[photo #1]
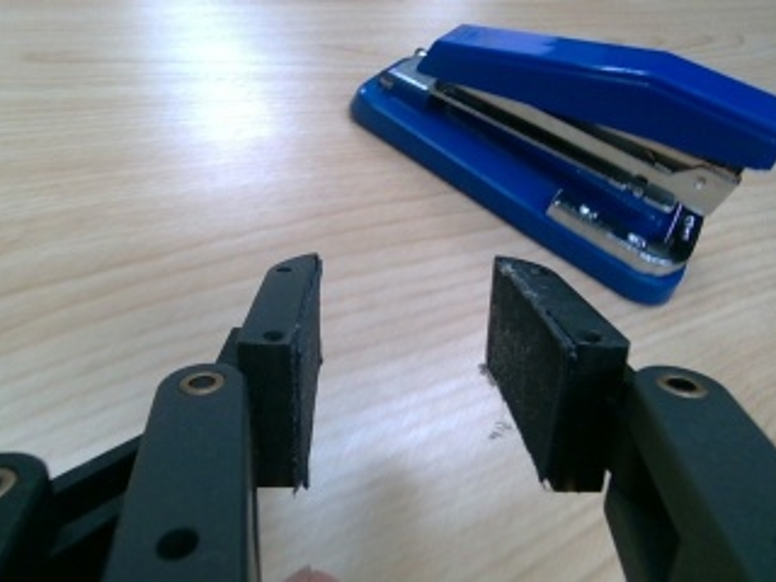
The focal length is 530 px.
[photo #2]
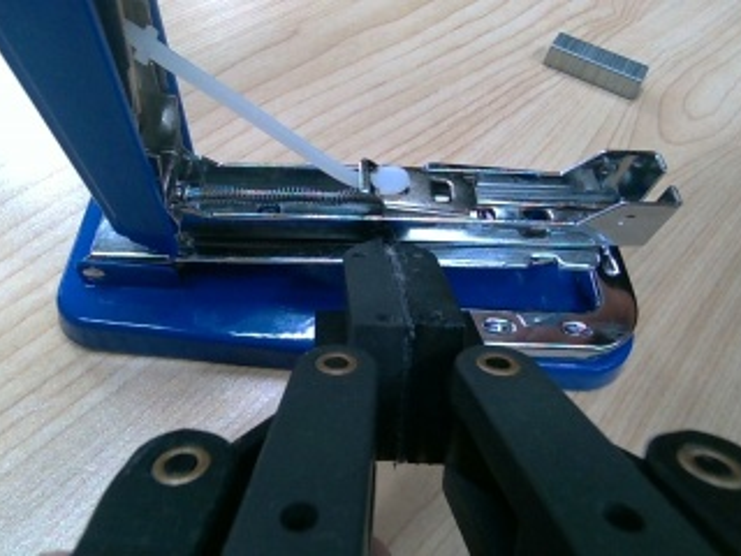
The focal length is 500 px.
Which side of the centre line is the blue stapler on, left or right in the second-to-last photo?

Right.

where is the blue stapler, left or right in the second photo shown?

Left.

